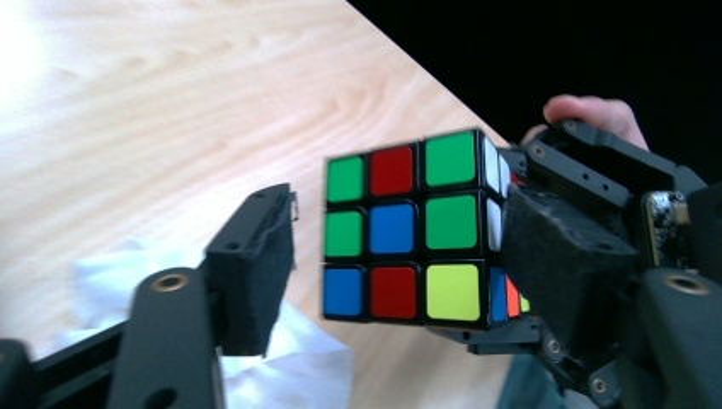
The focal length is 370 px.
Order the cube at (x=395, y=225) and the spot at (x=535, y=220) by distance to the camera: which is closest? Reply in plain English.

Of the cube at (x=395, y=225) and the spot at (x=535, y=220), the lower depth value goes to the spot at (x=535, y=220).

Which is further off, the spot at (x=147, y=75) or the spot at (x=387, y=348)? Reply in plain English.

Between the spot at (x=147, y=75) and the spot at (x=387, y=348), the one lying at greater depth is the spot at (x=147, y=75).

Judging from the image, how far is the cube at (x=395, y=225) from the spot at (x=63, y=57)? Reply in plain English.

Measured in 3D, the distance from the cube at (x=395, y=225) to the spot at (x=63, y=57) is 10.5 inches.

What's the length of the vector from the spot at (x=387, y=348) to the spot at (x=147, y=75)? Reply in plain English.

The distance from the spot at (x=387, y=348) to the spot at (x=147, y=75) is 10.1 inches.

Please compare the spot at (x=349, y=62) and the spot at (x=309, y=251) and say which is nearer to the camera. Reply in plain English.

Checking the spot at (x=349, y=62) against the spot at (x=309, y=251), the one with less depth is the spot at (x=309, y=251).

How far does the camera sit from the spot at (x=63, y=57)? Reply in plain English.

The camera's distance to the spot at (x=63, y=57) comes out to 9.6 inches.

